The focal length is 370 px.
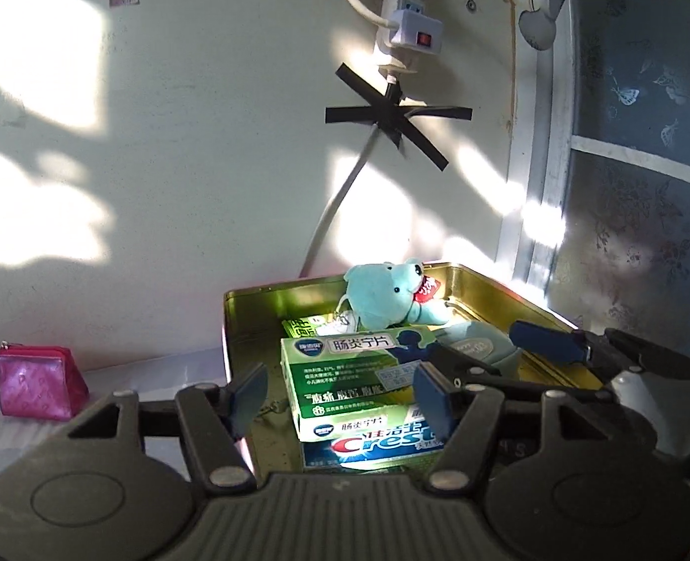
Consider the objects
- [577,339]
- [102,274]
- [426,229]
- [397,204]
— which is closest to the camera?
[577,339]

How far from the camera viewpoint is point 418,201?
1.628 feet

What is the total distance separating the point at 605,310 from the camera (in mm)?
496

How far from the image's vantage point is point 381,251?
495 mm

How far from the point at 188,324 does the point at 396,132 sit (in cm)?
34.0

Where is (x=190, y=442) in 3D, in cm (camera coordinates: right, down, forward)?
(-3.3, 3.5, 7.0)

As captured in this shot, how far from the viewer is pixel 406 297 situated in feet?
1.282

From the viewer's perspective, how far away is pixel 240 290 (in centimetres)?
39.7

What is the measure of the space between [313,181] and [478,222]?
0.300 metres

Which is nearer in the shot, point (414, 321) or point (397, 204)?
point (414, 321)

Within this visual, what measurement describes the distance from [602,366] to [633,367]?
1.9 cm

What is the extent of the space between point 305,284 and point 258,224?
87 mm

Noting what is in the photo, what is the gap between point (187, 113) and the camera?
12.44 inches

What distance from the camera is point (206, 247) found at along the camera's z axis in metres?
0.378

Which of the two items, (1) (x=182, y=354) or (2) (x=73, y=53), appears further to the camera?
(1) (x=182, y=354)

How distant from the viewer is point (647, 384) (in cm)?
13.3

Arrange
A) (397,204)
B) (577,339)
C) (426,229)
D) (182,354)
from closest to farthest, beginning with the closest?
(577,339)
(182,354)
(397,204)
(426,229)

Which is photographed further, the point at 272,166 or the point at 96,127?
the point at 272,166

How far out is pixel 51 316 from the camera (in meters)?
0.309

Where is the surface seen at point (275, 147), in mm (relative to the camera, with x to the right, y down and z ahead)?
(-74, -141, 375)

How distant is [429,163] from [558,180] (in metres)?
0.239

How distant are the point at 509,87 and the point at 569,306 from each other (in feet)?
1.257

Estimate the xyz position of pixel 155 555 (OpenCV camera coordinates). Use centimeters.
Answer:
(-2.8, 4.1, 3.9)
